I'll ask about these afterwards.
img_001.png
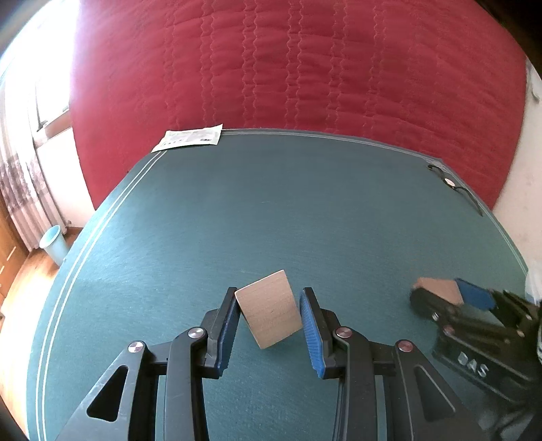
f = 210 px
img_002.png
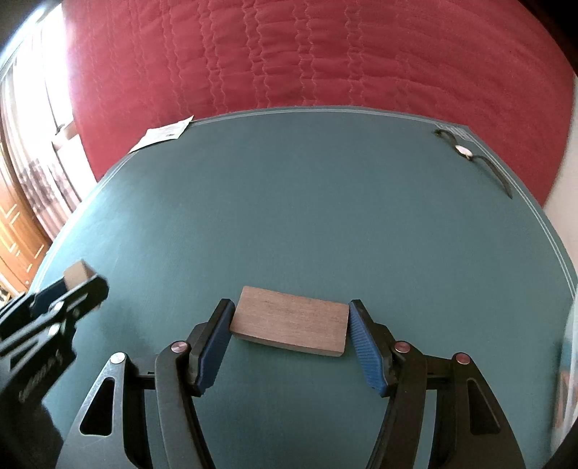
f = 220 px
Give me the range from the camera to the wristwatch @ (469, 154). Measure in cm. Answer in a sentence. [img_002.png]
The distance between the lens and the wristwatch @ (469, 154) is 23 centimeters.

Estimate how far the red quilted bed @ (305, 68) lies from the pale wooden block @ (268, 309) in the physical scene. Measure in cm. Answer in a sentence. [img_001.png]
The red quilted bed @ (305, 68) lies at a distance from the pale wooden block @ (268, 309) of about 49 centimeters.

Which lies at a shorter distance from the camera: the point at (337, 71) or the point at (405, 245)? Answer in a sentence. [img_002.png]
Depth-wise, of the point at (337, 71) and the point at (405, 245), the nearer is the point at (405, 245).

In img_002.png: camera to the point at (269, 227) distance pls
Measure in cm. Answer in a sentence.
Seen from the camera, the point at (269, 227) lies at a depth of 18 centimeters.

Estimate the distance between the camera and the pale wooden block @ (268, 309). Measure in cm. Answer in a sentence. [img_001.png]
The pale wooden block @ (268, 309) sits 11 centimeters from the camera.

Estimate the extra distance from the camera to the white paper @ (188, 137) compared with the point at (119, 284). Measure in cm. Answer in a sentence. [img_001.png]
The white paper @ (188, 137) sits deeper in the scene than the point at (119, 284), by 23 centimeters.

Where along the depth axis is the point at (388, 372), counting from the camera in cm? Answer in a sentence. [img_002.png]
From the lens, the point at (388, 372) is about 6 centimeters away.

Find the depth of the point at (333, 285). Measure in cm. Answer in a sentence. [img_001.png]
The distance between the camera and the point at (333, 285) comes out to 17 centimeters.

